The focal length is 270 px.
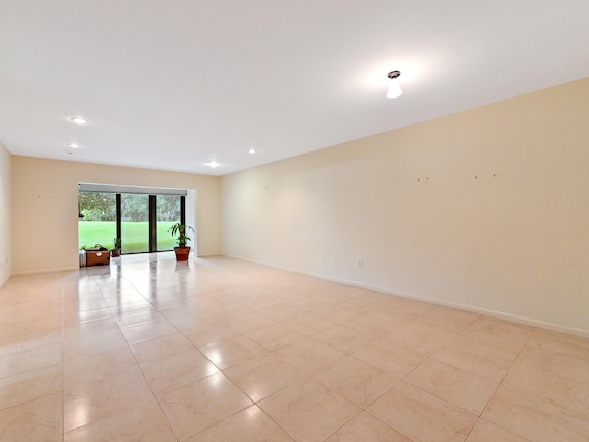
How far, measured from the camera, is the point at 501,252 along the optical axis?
3152mm

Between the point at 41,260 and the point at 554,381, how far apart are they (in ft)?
26.2

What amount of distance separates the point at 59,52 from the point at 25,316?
2.99m

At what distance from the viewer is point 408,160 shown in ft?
12.8

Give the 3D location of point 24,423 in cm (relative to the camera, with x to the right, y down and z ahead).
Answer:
(-156, 117, 145)

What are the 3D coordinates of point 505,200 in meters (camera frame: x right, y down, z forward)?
(2.35, -0.23, 3.12)

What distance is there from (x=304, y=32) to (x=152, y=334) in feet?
9.79

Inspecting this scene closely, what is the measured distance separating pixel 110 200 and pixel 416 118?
8.70 m

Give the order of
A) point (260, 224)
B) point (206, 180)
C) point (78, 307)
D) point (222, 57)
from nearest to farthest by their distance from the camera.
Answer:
1. point (222, 57)
2. point (78, 307)
3. point (260, 224)
4. point (206, 180)

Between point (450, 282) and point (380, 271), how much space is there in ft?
3.17

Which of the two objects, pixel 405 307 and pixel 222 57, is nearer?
pixel 222 57

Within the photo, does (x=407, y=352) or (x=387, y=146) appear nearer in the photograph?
(x=407, y=352)

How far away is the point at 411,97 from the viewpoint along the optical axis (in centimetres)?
298

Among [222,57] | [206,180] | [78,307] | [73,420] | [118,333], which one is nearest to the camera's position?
[73,420]

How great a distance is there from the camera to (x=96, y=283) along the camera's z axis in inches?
180

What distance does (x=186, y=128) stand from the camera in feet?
12.3

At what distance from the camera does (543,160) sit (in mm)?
2894

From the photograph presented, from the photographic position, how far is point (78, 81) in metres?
2.39

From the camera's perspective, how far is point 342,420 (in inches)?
62.4

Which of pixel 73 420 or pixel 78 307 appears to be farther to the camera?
pixel 78 307

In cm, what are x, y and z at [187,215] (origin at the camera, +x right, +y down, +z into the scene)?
(-370, -19, 890)

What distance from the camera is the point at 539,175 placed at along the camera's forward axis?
2920 mm

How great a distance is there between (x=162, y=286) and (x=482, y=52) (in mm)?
5028
